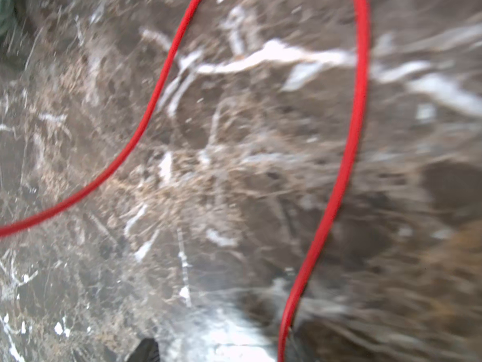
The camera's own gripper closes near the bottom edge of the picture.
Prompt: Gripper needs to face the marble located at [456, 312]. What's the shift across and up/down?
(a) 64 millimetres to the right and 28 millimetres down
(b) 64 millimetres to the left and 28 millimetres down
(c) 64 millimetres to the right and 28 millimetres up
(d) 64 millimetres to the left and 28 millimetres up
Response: (c)

